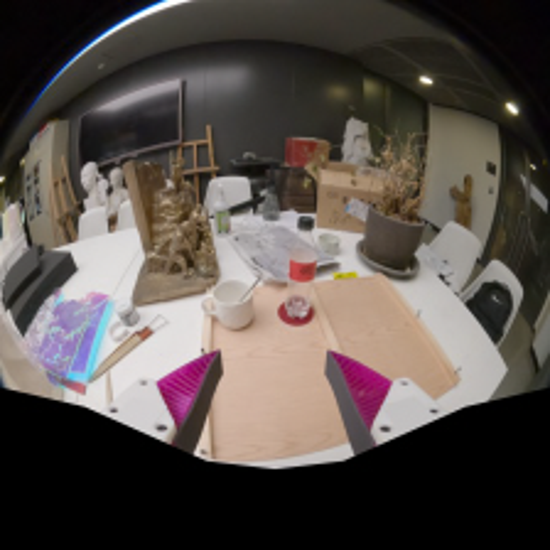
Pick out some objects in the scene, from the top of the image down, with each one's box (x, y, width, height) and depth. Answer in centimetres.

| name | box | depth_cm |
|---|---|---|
| cardboard box | [285, 138, 46, 29] | 186.6 |
| bronze sculpture | [123, 160, 96, 144] | 60.6 |
| cardboard box | [317, 162, 68, 71] | 86.6 |
| white chair | [204, 177, 49, 37] | 166.8 |
| white chair | [115, 199, 20, 32] | 125.5 |
| plastic bottle with red label | [285, 216, 32, 103] | 41.7 |
| wooden board | [211, 275, 248, 187] | 34.5 |
| white mug | [201, 280, 52, 49] | 42.3 |
| red round coaster | [277, 302, 37, 25] | 52.1 |
| wooden handled tool | [91, 317, 76, 66] | 42.5 |

